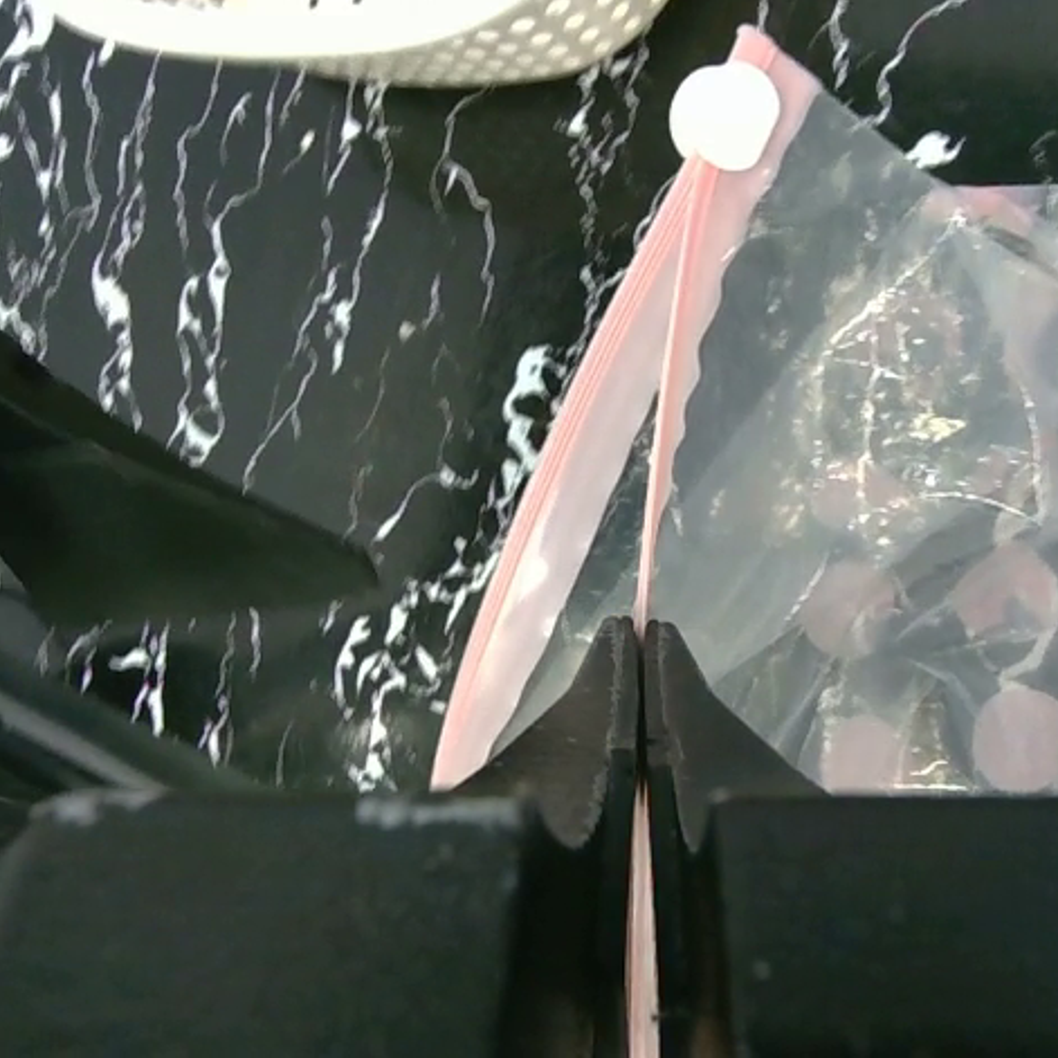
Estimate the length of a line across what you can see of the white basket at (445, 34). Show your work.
Real span ≈ 16.8 cm
Edge pixels: (86, 33), (639, 33)
Span in the image = 639 − 86 = 553 px
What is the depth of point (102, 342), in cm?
38.7
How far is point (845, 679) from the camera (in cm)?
27.6
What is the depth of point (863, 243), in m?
0.270
